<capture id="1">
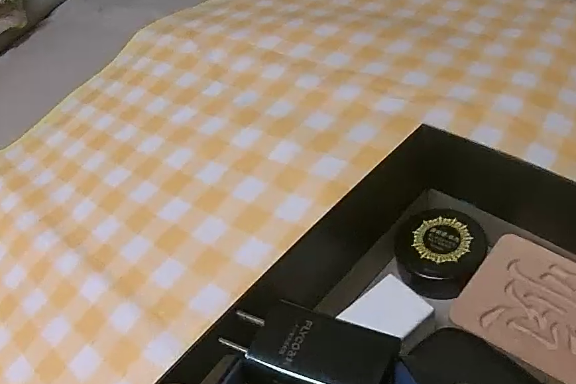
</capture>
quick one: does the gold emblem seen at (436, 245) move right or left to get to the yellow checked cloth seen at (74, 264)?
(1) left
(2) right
1
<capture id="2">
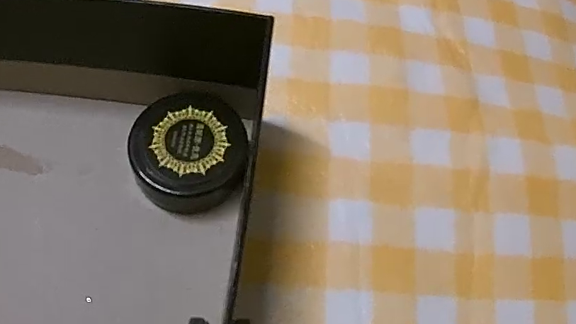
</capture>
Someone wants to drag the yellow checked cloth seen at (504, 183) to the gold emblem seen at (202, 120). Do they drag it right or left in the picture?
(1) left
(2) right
1
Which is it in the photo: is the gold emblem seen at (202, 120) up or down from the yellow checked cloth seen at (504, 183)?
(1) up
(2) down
1
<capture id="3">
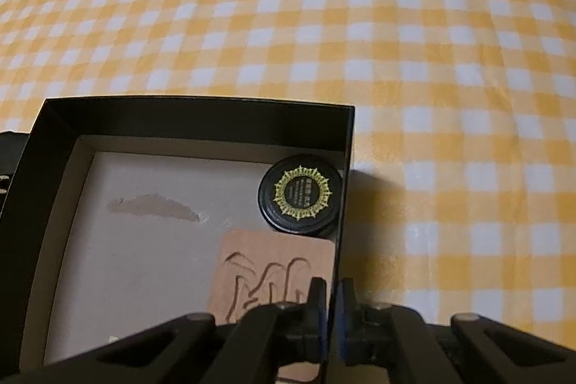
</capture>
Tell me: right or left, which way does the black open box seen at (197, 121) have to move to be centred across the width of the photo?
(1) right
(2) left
1
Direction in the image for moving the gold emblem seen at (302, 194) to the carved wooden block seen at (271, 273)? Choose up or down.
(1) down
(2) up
1
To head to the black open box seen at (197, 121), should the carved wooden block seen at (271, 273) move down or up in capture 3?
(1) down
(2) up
2
